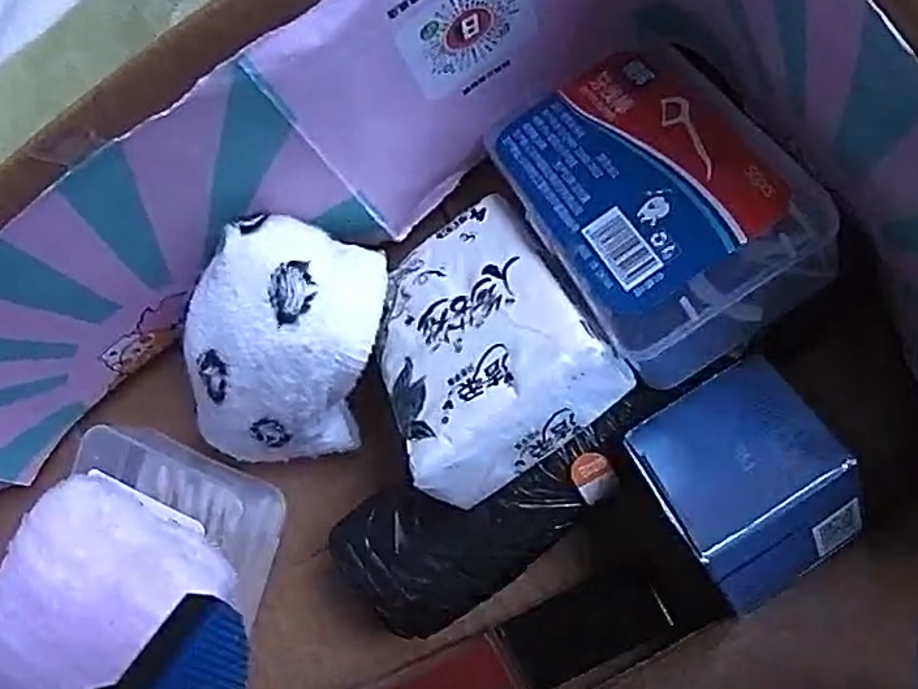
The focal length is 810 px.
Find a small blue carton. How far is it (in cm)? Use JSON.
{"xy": [754, 479], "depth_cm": 15.1}
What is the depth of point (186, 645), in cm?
9.4
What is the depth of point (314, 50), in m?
0.129
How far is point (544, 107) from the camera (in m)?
0.173
